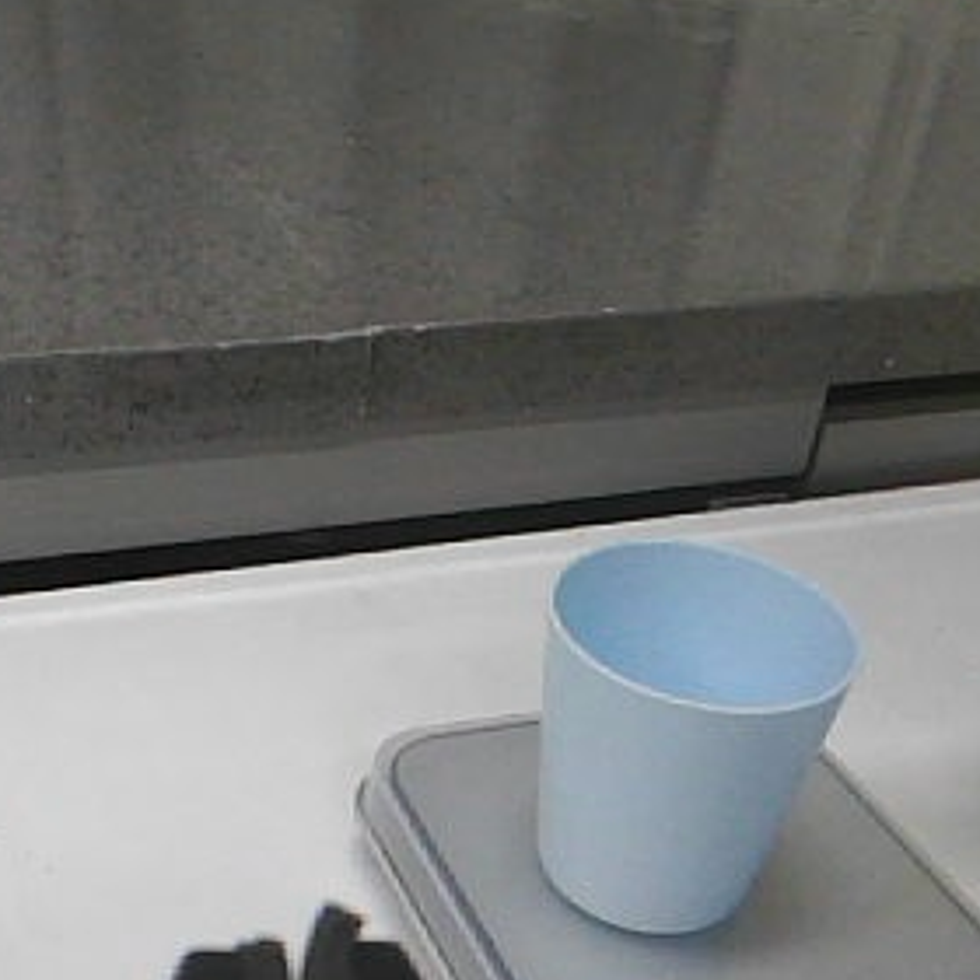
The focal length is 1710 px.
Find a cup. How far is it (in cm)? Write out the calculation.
Location: (694, 659)
Edges: (577, 904), (739, 555)
Size in pixels = sqrt((739 - 577)^2 + (904 - 555)^2) = 385 px
Physical size: about 10.0 cm
Distance from the camera = focal length * physical size / size in pixels = 1710 * 10.0 / 385 = 44.4 cm
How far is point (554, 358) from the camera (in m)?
0.639
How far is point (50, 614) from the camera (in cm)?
61.4
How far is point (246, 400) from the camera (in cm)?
60.1
